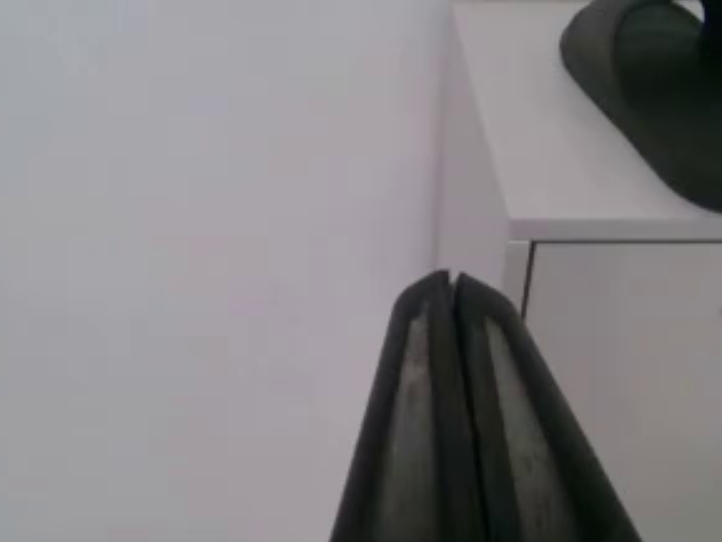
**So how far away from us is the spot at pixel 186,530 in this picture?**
65.9 cm from the camera.

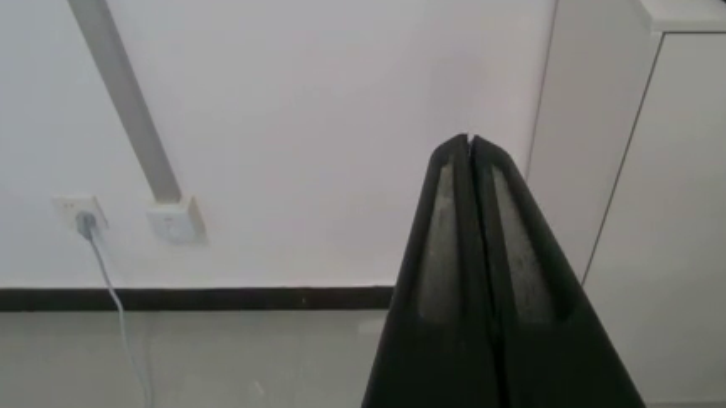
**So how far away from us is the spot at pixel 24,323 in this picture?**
88.8 cm from the camera.

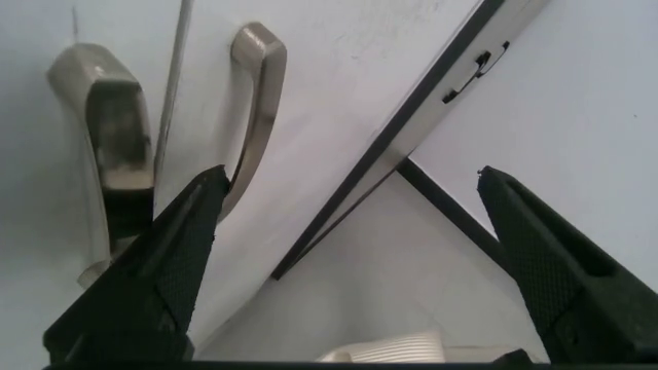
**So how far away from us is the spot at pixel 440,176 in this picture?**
120.5 cm from the camera.

